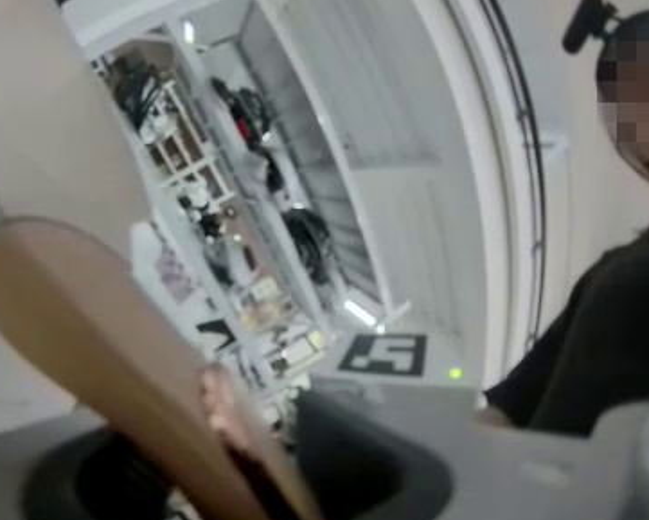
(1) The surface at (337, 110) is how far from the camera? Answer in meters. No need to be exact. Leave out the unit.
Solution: 2.7
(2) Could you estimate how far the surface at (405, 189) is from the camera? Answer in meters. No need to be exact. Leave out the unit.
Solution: 2.6
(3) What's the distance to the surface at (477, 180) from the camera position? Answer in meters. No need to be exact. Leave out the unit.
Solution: 1.6
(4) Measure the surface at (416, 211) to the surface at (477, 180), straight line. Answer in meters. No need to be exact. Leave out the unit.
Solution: 1.0
